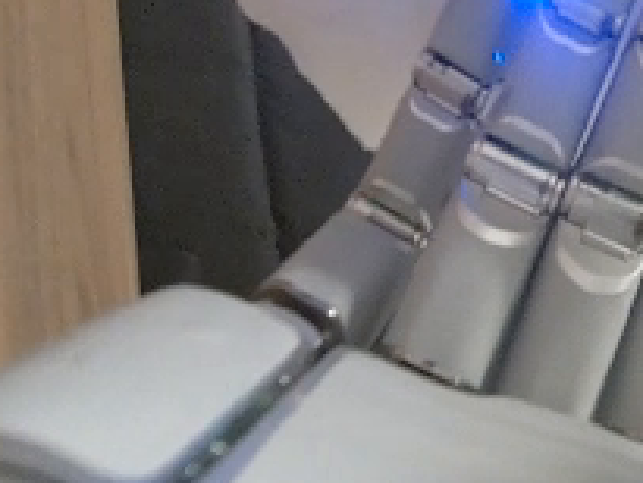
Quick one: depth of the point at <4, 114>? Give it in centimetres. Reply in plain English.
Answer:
The depth of the point at <4, 114> is 40.6 cm.
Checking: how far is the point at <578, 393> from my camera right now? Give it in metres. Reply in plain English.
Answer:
In camera coordinates, the point at <578, 393> has a depth of 0.098 m.
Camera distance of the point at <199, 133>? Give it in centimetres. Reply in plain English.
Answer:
The estimated depth of the point at <199, 133> from the camera is 55.8 cm.
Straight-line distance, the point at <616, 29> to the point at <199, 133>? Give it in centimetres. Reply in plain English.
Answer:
Taking depth into account, the point at <616, 29> and the point at <199, 133> are 47.6 cm apart.
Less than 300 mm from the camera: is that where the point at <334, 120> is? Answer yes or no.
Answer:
no
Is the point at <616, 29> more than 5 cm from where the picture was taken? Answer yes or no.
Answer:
yes
